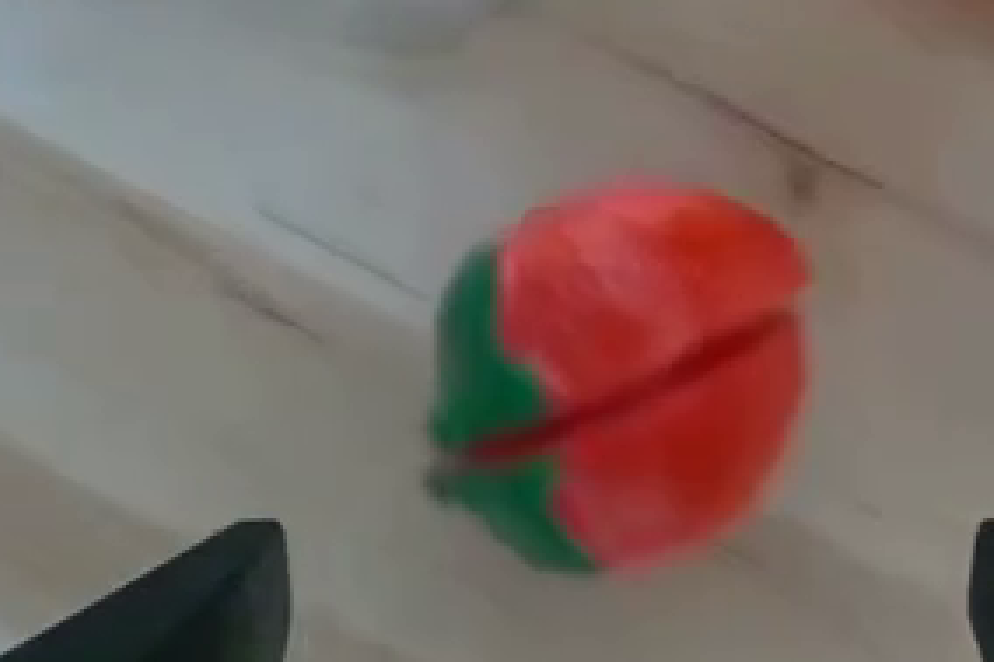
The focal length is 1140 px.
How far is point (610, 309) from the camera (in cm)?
11.7
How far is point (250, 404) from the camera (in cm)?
16.6
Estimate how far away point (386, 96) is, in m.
0.158
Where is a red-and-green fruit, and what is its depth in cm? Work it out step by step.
Position in the image: (614, 376)
Opposite edges: (613, 570), (626, 185)
Apparent size = sqrt((626 - 613)**2 + (570 - 185)**2) = 385 px
Actual size ~ 4.3 cm
Distance from the camera = focal length * actual size / apparent size = 1140 * 4.3 / 385 = 12.7 cm
